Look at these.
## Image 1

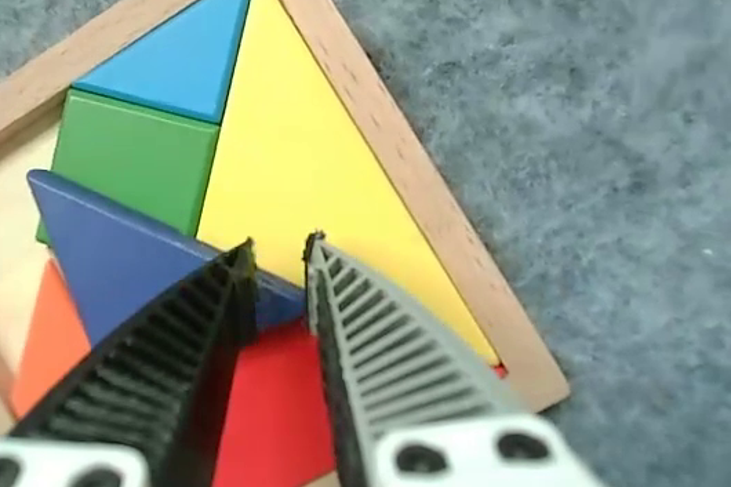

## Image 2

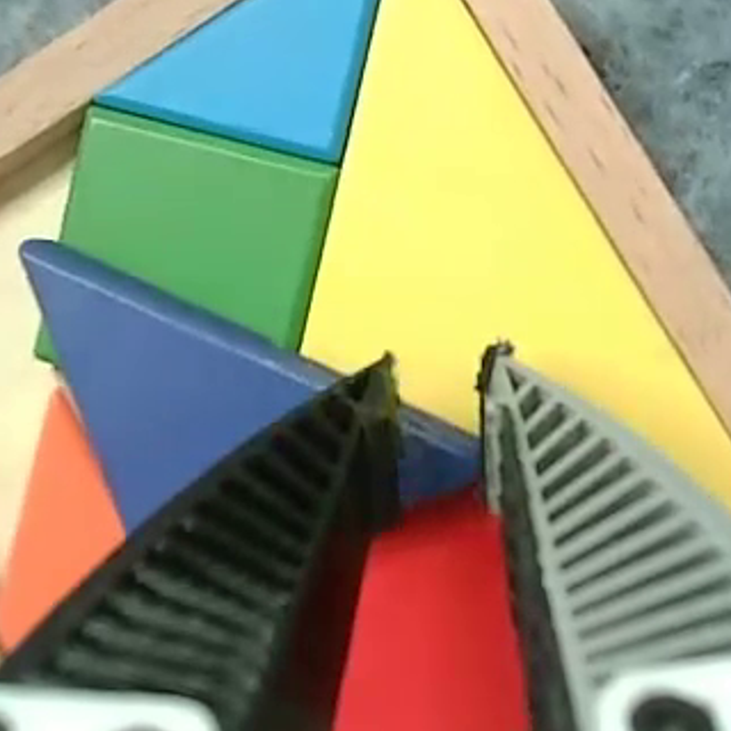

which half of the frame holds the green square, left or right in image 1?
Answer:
left
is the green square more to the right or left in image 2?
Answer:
left
